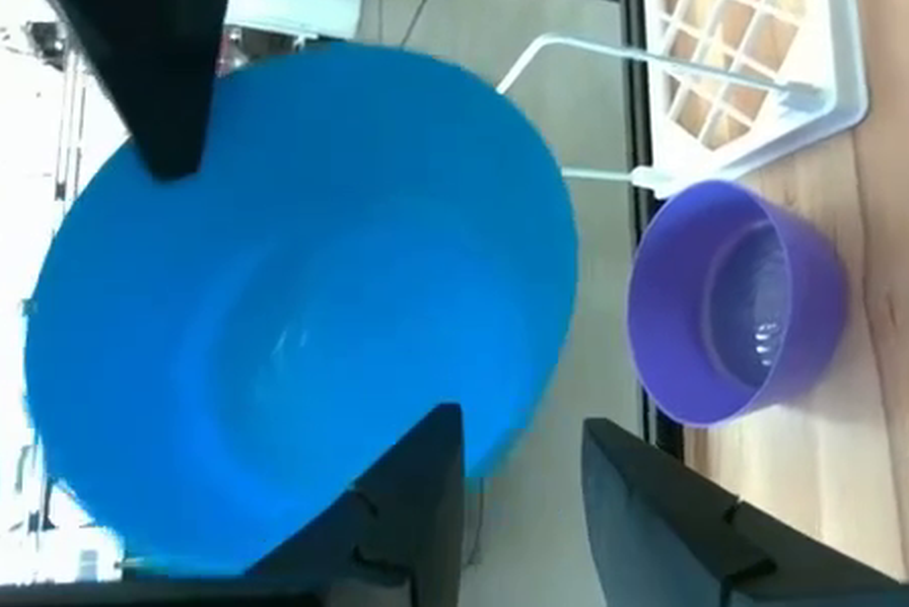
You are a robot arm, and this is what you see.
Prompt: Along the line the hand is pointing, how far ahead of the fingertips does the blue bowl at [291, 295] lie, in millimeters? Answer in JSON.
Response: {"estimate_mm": 68}

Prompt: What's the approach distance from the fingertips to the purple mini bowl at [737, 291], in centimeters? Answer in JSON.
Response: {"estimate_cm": 24.3}

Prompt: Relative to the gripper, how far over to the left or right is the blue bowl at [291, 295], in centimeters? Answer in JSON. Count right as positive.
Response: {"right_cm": -5.6}

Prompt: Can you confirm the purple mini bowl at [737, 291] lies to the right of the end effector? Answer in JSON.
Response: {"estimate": true}

